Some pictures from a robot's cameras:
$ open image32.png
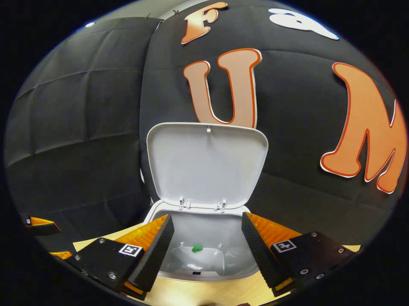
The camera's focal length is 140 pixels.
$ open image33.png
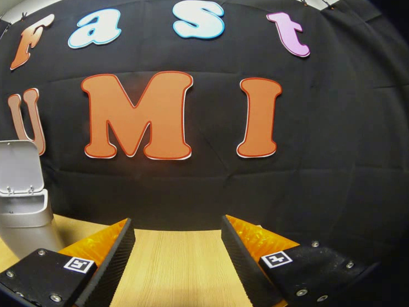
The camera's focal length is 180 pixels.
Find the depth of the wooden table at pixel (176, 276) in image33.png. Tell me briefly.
Roughly 424 millimetres.
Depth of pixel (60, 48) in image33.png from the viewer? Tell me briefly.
Roughly 393 millimetres from the viewpoint.
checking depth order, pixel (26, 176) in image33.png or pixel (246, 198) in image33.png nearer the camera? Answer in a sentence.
The closer one is pixel (26, 176) in image33.png.
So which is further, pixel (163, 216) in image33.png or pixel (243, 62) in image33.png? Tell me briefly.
Pixel (163, 216) in image33.png, I'd say.
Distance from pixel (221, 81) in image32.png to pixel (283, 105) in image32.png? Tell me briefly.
Close to 206 millimetres.
